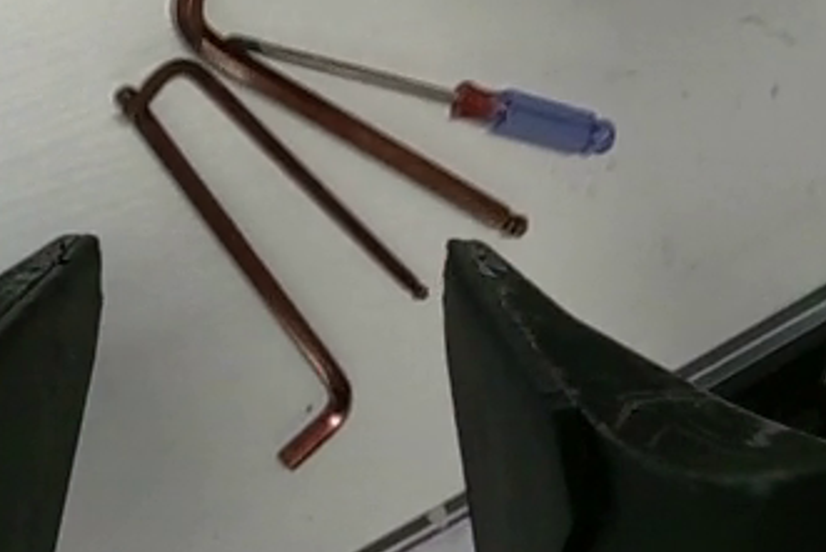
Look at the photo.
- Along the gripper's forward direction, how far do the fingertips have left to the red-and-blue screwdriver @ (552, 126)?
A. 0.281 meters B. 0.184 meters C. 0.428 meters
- B. 0.184 meters
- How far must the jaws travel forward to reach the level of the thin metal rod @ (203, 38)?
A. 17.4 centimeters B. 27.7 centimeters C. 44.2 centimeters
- A. 17.4 centimeters
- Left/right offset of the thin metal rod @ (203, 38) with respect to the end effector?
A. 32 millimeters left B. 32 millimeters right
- A. 32 millimeters left
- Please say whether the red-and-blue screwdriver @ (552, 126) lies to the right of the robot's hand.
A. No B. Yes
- B. Yes
